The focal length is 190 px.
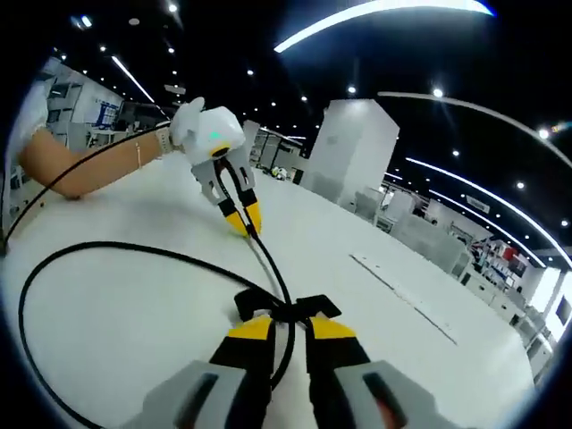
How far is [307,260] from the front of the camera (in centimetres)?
28.4

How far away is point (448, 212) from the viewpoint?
428.9cm

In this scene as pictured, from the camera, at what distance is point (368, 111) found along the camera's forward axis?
234.4 centimetres

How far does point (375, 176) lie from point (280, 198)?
2963mm

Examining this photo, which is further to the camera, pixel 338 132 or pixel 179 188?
pixel 338 132

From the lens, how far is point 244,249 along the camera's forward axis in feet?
0.805

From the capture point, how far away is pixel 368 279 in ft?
0.964

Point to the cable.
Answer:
[52, 256]

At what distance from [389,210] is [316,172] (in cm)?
149.7

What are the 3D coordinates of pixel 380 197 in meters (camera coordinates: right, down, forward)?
(1.260, -0.427, 2.343)

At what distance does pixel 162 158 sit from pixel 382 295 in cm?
96.3

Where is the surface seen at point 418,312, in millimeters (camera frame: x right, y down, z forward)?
(214, 138, 232)

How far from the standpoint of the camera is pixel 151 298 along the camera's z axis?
110 millimetres

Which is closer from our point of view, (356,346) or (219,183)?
(356,346)

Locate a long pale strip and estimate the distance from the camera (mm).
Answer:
(406,295), 269 mm

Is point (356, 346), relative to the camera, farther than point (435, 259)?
No

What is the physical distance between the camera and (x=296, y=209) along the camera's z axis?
23.74 inches

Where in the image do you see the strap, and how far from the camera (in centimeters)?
(313, 308), 17.8 centimeters

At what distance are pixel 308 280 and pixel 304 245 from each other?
0.367 feet

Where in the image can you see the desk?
(134, 313)

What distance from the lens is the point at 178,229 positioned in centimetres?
22.4
